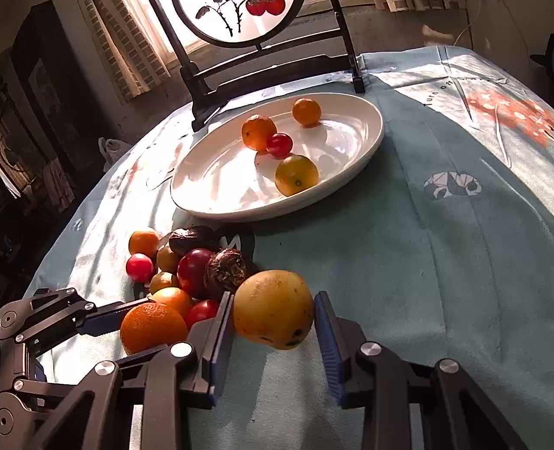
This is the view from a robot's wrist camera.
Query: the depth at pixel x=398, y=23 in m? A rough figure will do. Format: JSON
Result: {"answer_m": 0.74}
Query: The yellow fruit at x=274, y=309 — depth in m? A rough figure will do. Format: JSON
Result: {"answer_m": 0.11}
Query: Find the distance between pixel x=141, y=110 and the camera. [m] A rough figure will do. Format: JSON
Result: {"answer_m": 1.32}
